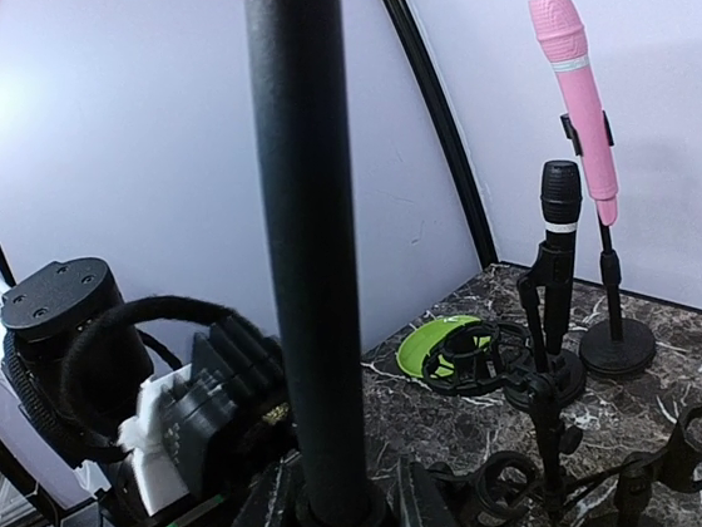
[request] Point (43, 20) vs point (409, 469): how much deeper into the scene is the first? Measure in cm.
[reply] by 37.9 centimetres
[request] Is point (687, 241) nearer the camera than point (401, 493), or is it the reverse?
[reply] The closer one is point (401, 493).
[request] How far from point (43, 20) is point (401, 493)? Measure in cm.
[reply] 74.2 centimetres
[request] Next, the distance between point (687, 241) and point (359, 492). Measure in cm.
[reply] 61.4 centimetres or so.
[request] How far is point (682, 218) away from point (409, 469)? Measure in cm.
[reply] About 58.5 centimetres.
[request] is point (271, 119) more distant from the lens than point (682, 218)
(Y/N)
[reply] N.
